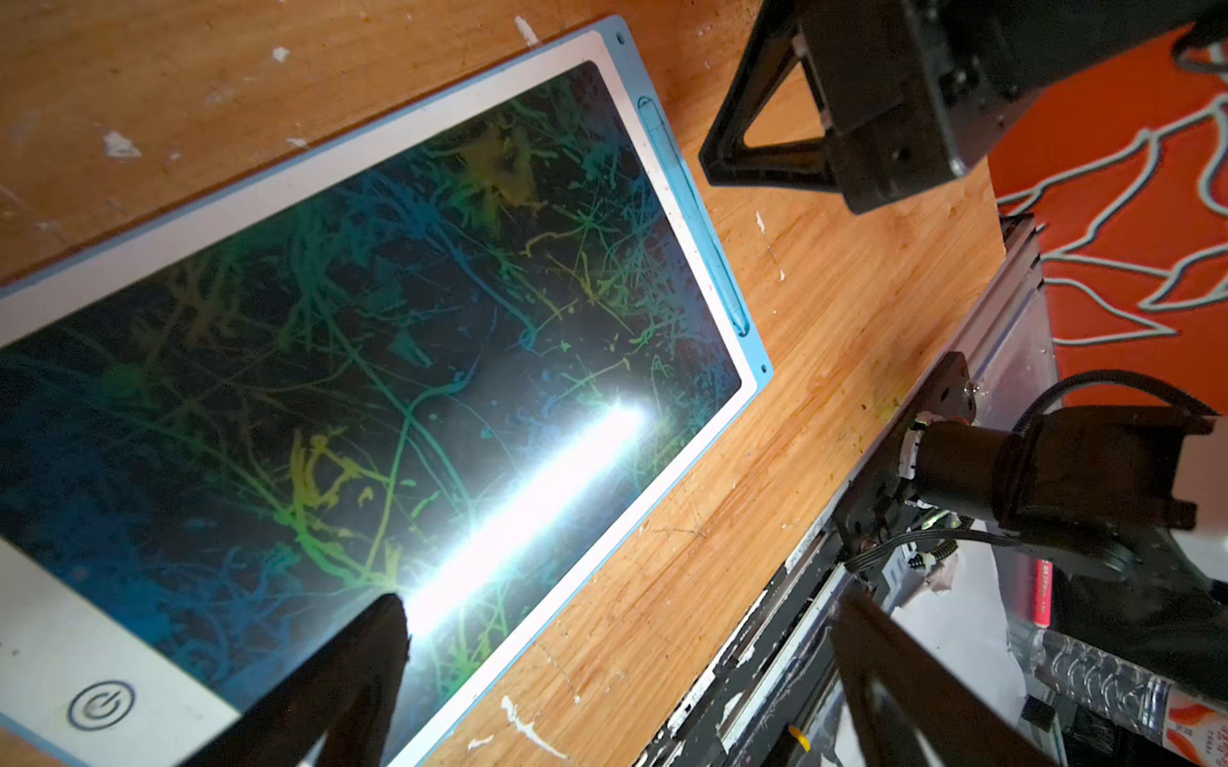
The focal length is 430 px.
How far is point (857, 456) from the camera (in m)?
0.313
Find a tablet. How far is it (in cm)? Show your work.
Pixel: (394, 374)
Opposite edges: (230, 186), (464, 714)
Size in pixels = √((464 - 230)² + (714 - 186)²) = 578 px
Physical size ≈ 19.7 cm
Depth = focal length · physical size / size in pixels = 430 · 19.7 / 578 = 14.7 cm
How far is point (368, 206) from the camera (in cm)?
14.9
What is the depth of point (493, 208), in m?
0.170
